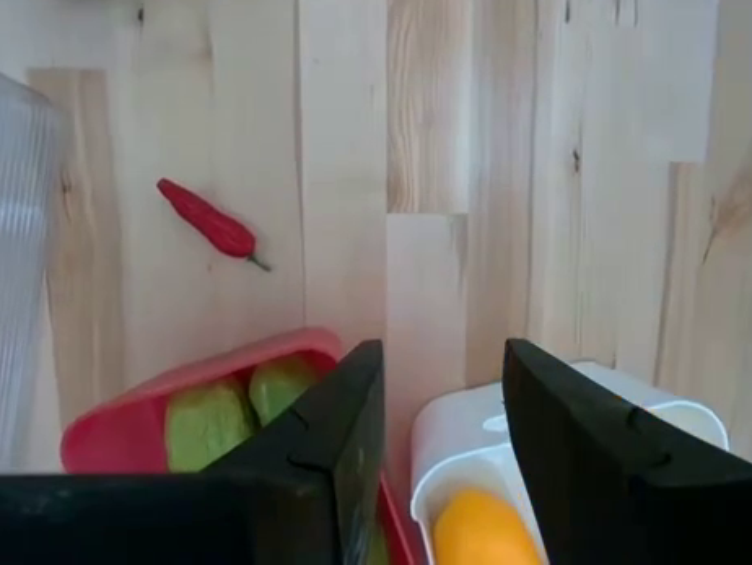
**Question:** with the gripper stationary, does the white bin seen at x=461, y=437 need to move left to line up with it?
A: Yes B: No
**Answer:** A

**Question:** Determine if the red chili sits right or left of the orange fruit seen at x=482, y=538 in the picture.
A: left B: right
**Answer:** A

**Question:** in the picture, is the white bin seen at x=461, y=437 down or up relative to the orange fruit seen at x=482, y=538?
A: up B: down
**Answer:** A

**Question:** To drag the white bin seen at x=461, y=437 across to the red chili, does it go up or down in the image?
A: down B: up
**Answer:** B

